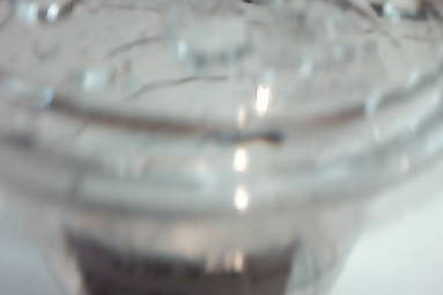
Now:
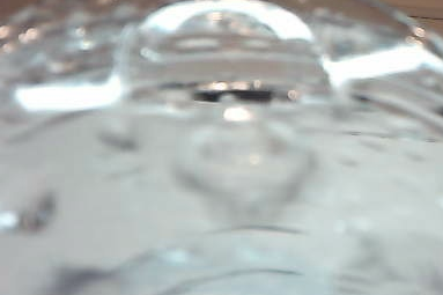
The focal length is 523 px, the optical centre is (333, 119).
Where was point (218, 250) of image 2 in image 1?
[199, 108]
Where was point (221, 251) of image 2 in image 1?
[202, 109]
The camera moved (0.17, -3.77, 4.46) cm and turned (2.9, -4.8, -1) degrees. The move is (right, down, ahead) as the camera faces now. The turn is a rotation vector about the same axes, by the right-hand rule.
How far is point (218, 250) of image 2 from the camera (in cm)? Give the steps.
Same point in image 1: (199, 108)
Lens distortion: small
With the camera's turn undone = (199, 108) rotated by (-2.9, 4.8, 1) degrees = (245, 133)
Disparity in y = 133 - 250 = -117 px
Pixels from centre = 133 - 119 = 14 px
Depth = (focal length · move down - pixels from centre · move ahead) / disparity = (523 · (-3.77) - 14 · 4.46) / (-117) = (-1971.71 - 62.44) / (-117) = -2034.15 / (-117) = 17.4 cm
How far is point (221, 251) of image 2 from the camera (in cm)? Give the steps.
Same point in image 1: (202, 109)
Lens distortion: small
With the camera's turn undone = (202, 109) rotated by (-2.9, 4.8, 1) degrees = (248, 134)
Disparity in y = 134 - 251 = -117 px
Pixels from centre = 134 - 119 = 15 px
Depth = (focal length · move down - pixels from centre · move ahead) / disparity = (523 · (-3.77) - 15 · 4.46) / (-117) = (-1971.71 - 66.9) / (-117) = -2038.61 / (-117) = 17.4 cm
